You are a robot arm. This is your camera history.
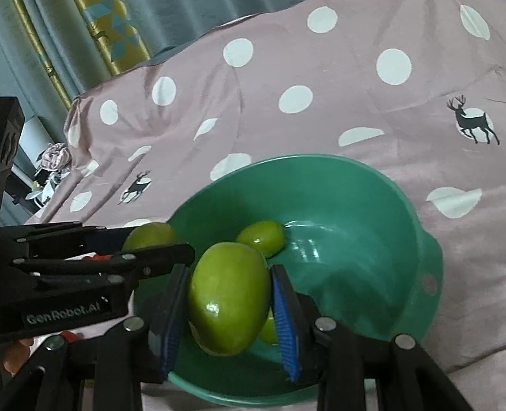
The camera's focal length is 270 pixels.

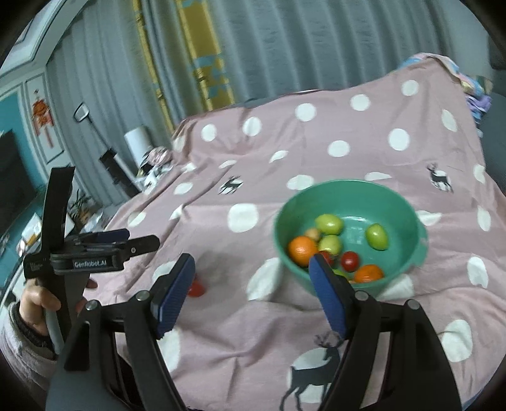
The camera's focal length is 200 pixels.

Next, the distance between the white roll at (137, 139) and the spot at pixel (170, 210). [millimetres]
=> 939 mm.
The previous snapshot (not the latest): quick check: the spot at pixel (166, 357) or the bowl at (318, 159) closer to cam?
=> The spot at pixel (166, 357).
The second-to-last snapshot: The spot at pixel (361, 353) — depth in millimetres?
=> 64 mm.
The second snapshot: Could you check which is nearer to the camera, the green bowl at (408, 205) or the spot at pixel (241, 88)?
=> The green bowl at (408, 205).
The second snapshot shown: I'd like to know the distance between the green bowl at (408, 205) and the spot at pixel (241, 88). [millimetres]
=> 1049 mm.
